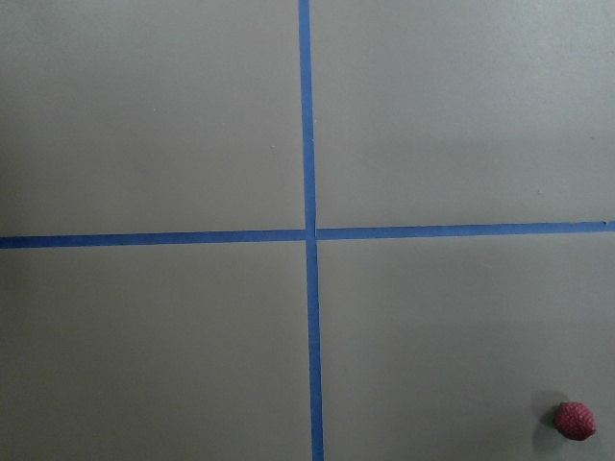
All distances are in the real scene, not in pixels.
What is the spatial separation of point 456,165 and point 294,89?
0.159 meters

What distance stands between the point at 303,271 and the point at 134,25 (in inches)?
10.40

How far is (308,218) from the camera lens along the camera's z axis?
39.2 cm

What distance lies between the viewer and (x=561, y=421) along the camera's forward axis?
0.370 m

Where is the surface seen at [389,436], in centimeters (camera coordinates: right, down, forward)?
(7.0, 17.5, 38.4)

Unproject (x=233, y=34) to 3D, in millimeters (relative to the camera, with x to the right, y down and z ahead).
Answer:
(-66, -177, 397)

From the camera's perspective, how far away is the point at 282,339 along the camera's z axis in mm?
386

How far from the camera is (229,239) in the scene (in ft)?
1.275

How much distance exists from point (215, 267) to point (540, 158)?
304 millimetres

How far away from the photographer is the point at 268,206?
0.391 m

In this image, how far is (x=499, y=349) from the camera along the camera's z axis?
0.391 meters

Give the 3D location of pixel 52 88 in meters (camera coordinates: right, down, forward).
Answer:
(-0.224, -0.127, 0.390)

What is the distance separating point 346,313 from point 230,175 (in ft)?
0.517

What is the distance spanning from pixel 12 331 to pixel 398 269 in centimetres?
33.6

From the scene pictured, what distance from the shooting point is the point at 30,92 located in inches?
15.34

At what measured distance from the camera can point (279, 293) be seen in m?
0.388

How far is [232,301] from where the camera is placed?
38.6cm

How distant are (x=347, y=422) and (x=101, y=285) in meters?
0.242
